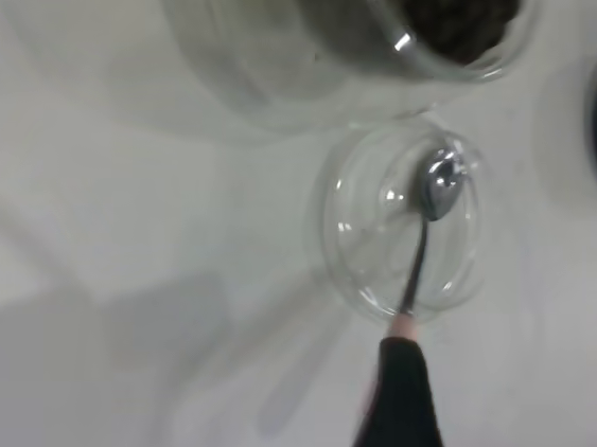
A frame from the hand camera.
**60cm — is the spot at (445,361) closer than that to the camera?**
yes

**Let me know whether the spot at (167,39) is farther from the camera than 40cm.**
no

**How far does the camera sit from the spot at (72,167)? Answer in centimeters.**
20.3cm

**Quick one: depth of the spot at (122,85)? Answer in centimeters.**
21.1cm

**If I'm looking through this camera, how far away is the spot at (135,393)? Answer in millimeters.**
216mm

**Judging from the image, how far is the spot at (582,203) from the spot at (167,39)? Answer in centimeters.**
26.2cm

